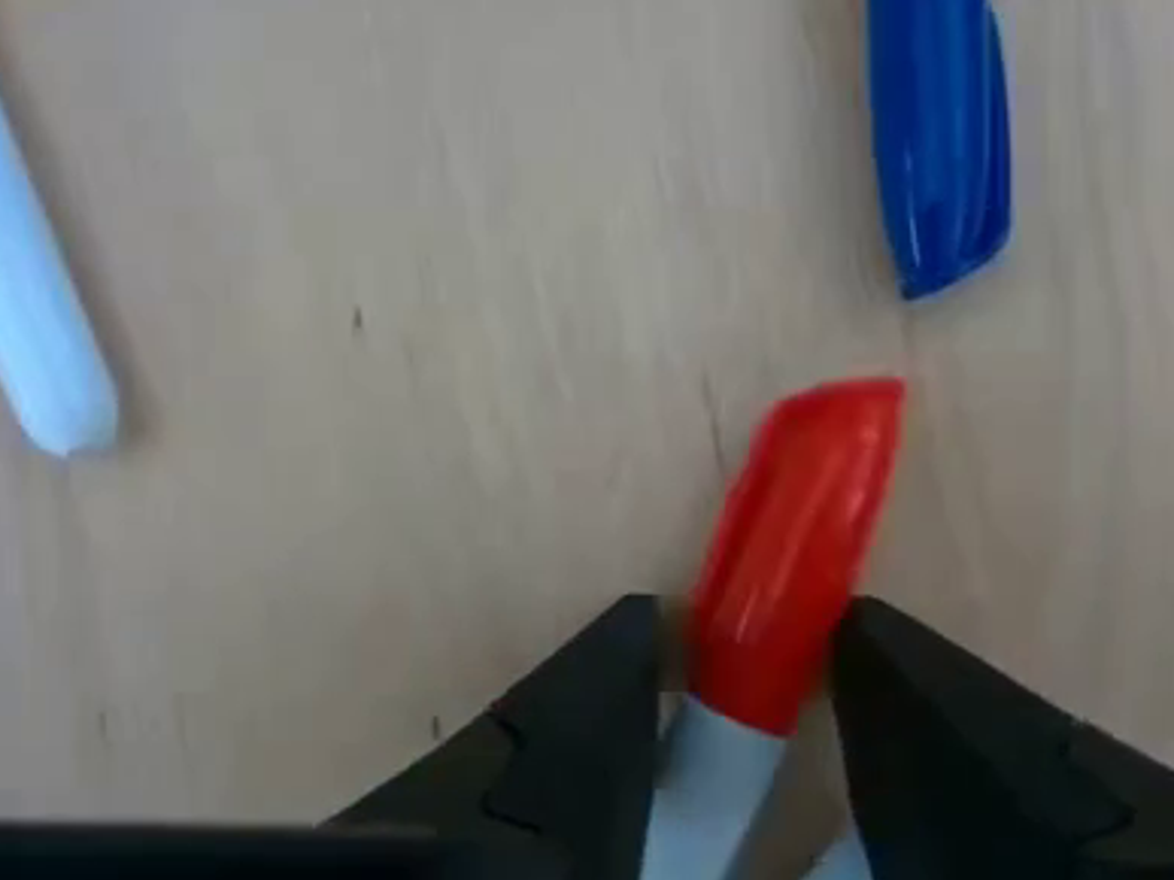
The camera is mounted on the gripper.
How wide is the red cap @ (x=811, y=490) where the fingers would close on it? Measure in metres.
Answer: 0.014m
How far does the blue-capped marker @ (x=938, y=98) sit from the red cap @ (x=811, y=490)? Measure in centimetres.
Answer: 3.9cm
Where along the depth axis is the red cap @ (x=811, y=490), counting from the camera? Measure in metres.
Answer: 0.092m
